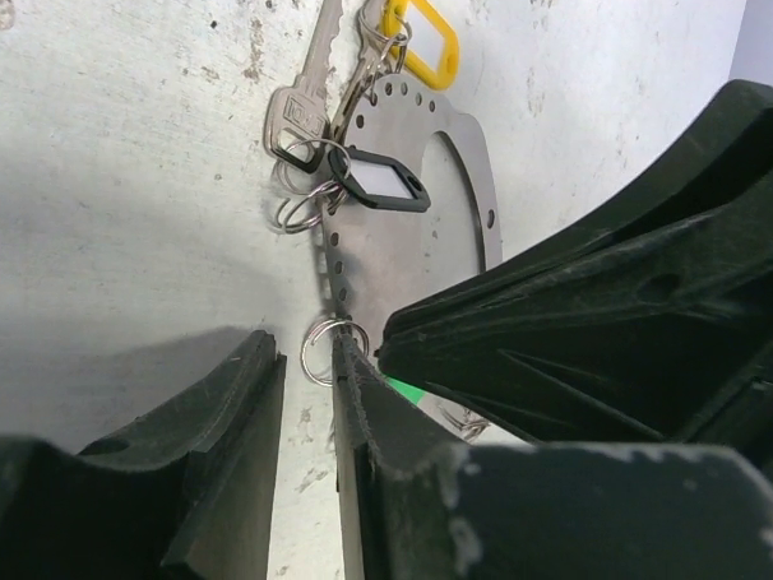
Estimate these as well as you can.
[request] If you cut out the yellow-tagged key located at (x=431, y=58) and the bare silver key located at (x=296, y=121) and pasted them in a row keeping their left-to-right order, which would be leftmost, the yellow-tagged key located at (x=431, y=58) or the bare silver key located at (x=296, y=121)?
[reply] the bare silver key
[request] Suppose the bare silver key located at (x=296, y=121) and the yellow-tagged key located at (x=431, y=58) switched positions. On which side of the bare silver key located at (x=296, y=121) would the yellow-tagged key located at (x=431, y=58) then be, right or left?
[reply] left
